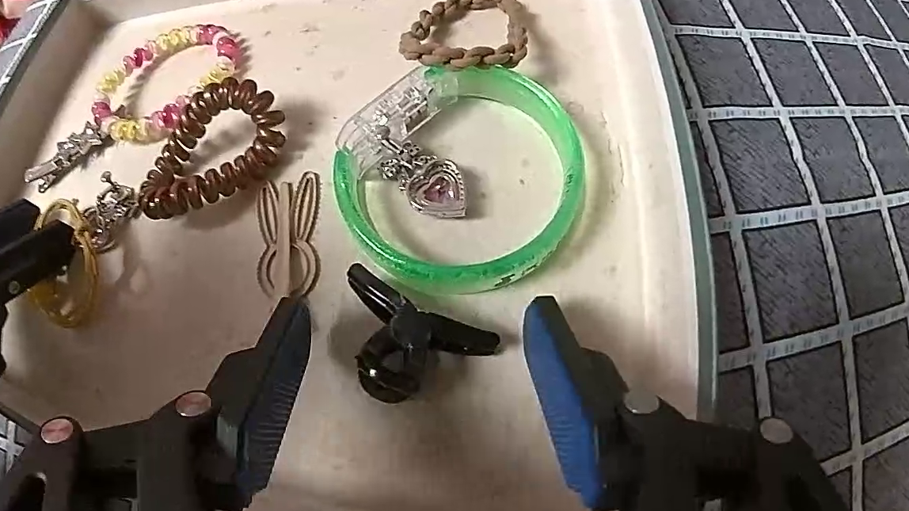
Would the heart charm be narrow enough to fit between fingers spread 3.4 cm apart?
Answer: Yes.
The location of the jewelry tray at pixel 456,470: how do I move the heart charm at pixel 438,191 there, using the camera's left/right, up/down and forward/back? (in cm)
Answer: Right by 0.4 cm; down by 7.3 cm; back by 3.3 cm.
Does the black hair clip need to move down or up in the image so that it reaches the jewelry tray at pixel 456,470?
Answer: Down.
